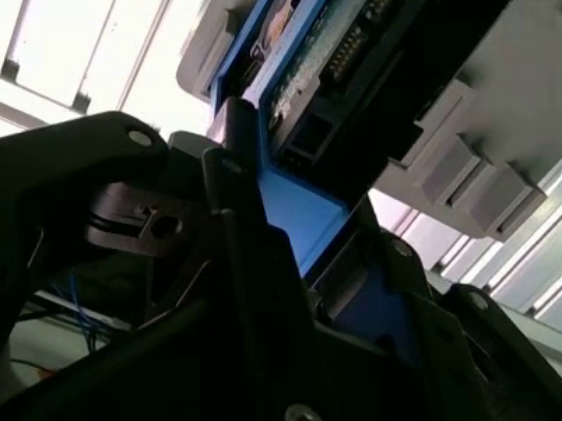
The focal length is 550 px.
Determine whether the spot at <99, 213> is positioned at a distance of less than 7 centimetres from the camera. nope
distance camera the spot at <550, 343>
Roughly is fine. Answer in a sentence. I'd say 40 centimetres.
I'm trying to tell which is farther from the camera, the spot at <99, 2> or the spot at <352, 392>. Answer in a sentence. The more distant is the spot at <99, 2>.
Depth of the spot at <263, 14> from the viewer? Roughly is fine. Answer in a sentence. It's 22 centimetres away.
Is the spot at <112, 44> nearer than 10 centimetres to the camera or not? nope
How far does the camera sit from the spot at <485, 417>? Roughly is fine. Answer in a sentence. It's about 8 centimetres away.
